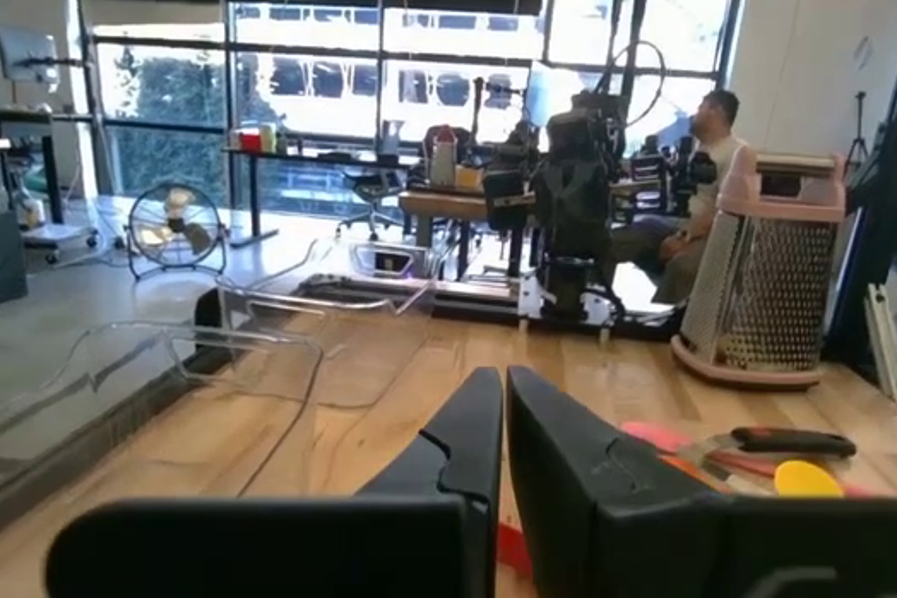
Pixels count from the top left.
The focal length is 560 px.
fingers to the yellow spoon how far

39.1cm.

